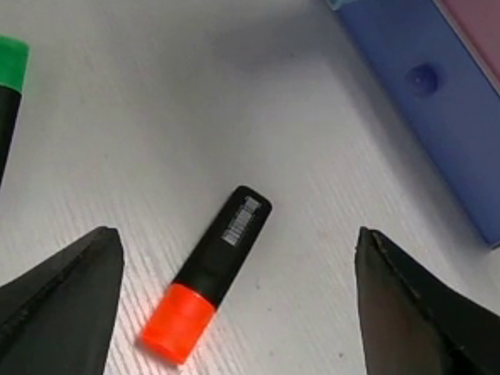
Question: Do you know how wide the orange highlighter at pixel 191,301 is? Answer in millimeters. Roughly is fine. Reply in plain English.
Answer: Looks like 26 mm.

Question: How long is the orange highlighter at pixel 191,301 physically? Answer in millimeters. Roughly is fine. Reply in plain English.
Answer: It comes to about 105 mm.

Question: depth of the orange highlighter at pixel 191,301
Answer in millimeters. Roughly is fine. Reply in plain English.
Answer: 332 mm or so.

